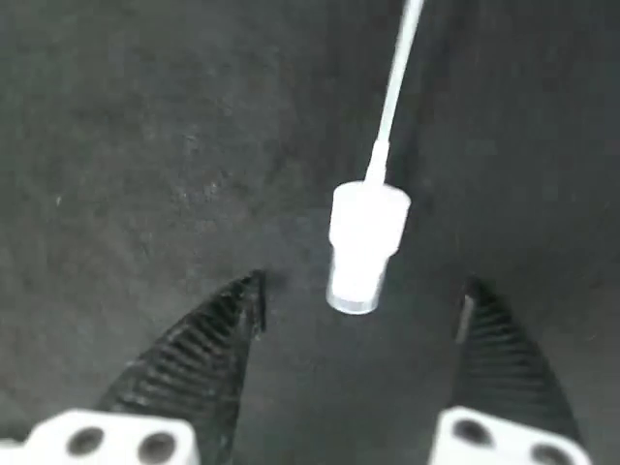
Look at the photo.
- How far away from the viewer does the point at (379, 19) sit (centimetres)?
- Around 12.2 centimetres.
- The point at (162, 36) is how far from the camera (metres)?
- I'd say 0.128 metres.
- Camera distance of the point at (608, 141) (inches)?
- Roughly 5.2 inches from the viewpoint.
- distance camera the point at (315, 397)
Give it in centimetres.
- 18.1 centimetres from the camera.
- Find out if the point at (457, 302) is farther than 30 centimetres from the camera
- No.
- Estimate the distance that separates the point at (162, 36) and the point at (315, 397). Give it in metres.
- Roughly 0.144 metres in a straight line.
